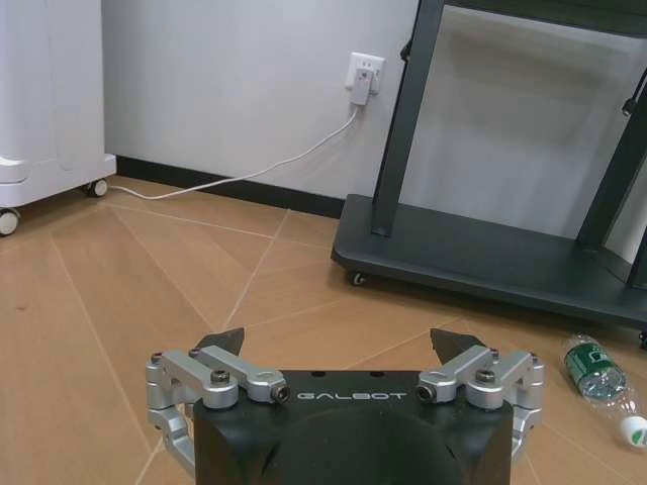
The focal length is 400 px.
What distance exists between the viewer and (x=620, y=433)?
1.641 ft

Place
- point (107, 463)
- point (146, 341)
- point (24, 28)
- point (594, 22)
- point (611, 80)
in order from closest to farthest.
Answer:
point (107, 463)
point (146, 341)
point (24, 28)
point (594, 22)
point (611, 80)

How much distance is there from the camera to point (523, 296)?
0.671 meters

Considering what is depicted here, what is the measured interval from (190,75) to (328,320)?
0.776 metres

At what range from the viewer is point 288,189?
1.111 m

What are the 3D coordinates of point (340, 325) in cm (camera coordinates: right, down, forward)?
(3.4, 12.8, 62.9)

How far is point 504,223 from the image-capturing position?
109.3 centimetres

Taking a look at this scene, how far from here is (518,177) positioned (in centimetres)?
104.8

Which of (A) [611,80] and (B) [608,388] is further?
(A) [611,80]

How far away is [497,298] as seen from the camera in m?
0.683

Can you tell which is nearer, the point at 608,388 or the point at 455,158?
the point at 608,388

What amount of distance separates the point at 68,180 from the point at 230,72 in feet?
1.569

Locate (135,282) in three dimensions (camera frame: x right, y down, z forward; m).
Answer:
(-0.296, 0.060, 0.640)

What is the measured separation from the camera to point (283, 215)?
1.068 m

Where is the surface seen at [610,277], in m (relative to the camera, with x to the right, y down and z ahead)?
(0.601, 0.066, 0.807)

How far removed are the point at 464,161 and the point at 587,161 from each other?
31.4 cm

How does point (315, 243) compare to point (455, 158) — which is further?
point (455, 158)

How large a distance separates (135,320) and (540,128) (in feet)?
3.342

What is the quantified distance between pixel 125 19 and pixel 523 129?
105.2 centimetres

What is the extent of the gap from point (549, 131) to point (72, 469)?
1148mm

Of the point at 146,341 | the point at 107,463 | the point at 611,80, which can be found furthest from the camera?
the point at 611,80

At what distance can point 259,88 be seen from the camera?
102.7 cm

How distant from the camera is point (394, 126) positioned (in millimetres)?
762
